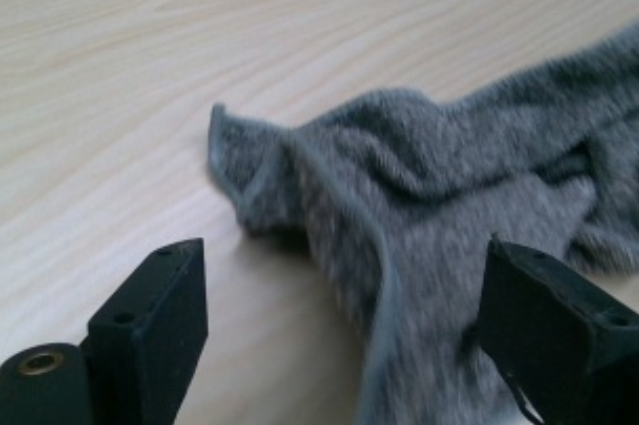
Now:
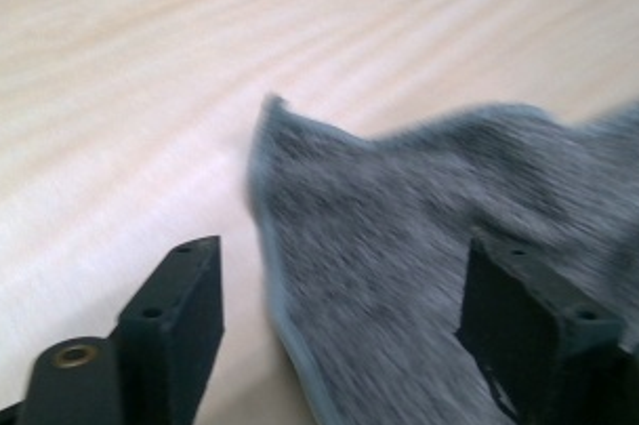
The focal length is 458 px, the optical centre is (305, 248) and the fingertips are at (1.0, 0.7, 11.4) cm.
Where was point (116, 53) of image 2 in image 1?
[71, 77]
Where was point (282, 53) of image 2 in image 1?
[208, 77]
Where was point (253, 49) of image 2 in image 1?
[185, 74]
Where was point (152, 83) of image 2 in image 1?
[100, 99]
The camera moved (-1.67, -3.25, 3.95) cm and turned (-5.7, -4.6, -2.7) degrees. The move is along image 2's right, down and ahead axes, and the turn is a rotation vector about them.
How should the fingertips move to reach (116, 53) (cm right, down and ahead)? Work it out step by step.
Match in image 1: (71, 77)
Lens distortion: small
Corrected for the turn = (71, 77) rotated by (5.7, 4.6, 2.7) degrees = (116, 20)
Disparity in y = 20 - 53 = -33 px
Pixels from centre = 20 - 248 = -228 px
Depth = (focal length × move down - pixels from centre × move ahead) / disparity = (458 × (-3.25) - (-228) × 3.95) / (-33) = (-1488.5 - (-900.6)) / (-33) = -587.9 / (-33) = 17.8 cm
Right of the camera = (x - centre x) × depth / focal length = (116 - 305) × 17.8 / 458 = -7.3 cm
Down from the camera = (y - centre y) × depth / focal length = (53 - 248) × 17.8 / 458 = -7.6 cm
Offset = (right, down, depth) - fingertips = (-7.3, -7.6, 17.8) - (1.0, 0.7, 11.4) = (-8.3, -8.3, 6.4) cm
Between the fingers? no
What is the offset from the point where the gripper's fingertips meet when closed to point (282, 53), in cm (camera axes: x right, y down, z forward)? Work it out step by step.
Match in image 1: (208, 77)
Lens distortion: small
Corrected for the turn = (208, 77) rotated by (5.7, 4.6, 2.7) degrees = (252, 22)
Disparity in y = 22 - 53 = -31 px
Pixels from centre = 22 - 248 = -226 px
Depth = (focal length × move down - pixels from centre × move ahead) / disparity = (458 × (-3.25) - (-226) × 3.95) / (-31) = (-1488.5 - (-892.7)) / (-31) = -595.8 / (-31) = 19.2 cm
Right of the camera = (x - centre x) × depth / focal length = (282 - 305) × 19.2 / 458 = -1.0 cm
Down from the camera = (y - centre y) × depth / focal length = (53 - 248) × 19.2 / 458 = -8.2 cm
Offset = (right, down, depth) - fingertips = (-1.0, -8.2, 19.2) - (1.0, 0.7, 11.4) = (-2.0, -8.9, 7.8) cm
Between the fingers? no
